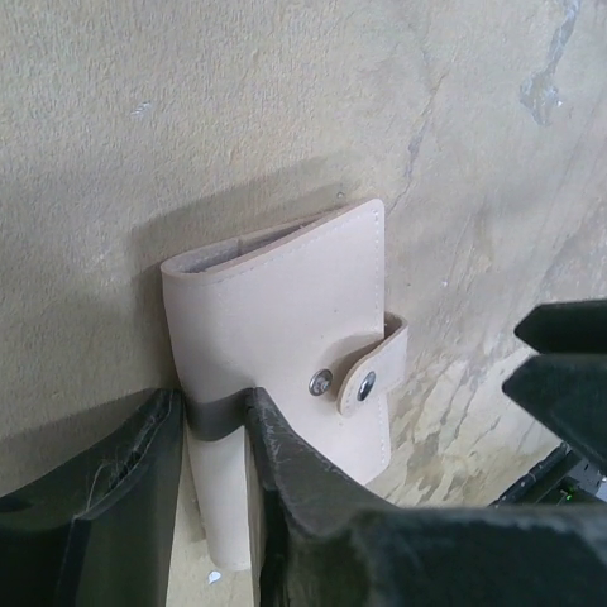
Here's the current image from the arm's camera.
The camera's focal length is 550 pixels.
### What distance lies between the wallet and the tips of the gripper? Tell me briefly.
2.7 cm.

